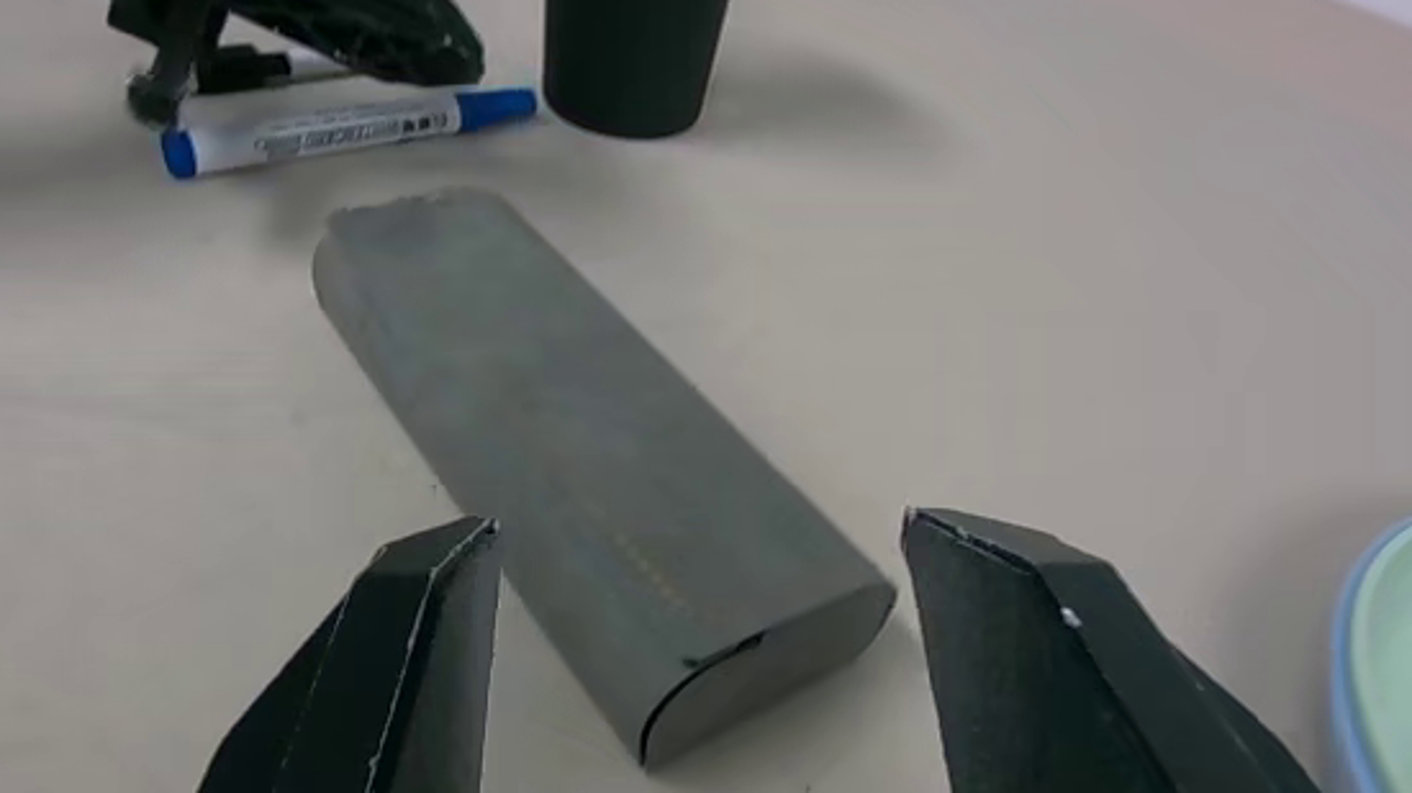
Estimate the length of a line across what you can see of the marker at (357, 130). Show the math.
Actual size ≈ 12.5 cm
Opposite edges: (166, 156), (535, 106)
Size in the image = √((535 − 166)² + (156 − 106)²) = 372 px
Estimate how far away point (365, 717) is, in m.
0.068
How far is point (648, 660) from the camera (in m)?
0.163
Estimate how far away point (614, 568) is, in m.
0.175
